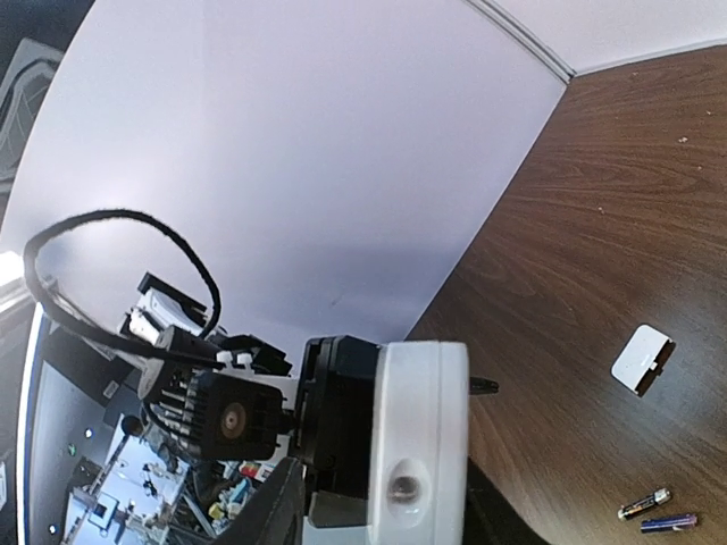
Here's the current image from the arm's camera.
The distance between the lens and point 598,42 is 0.532 m.
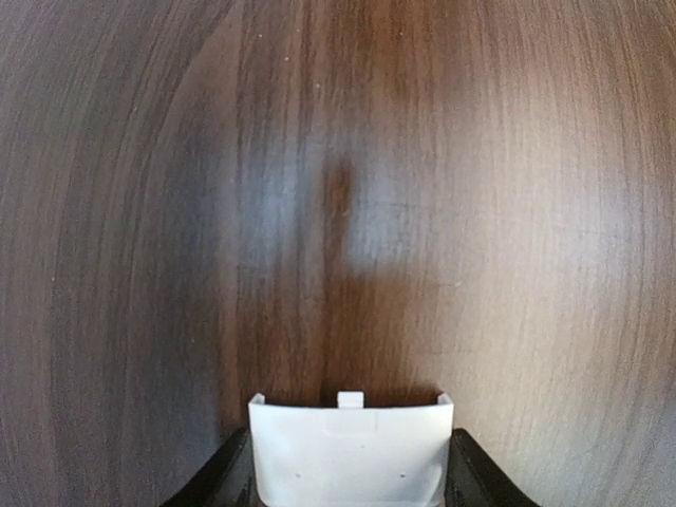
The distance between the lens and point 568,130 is 0.097 m.
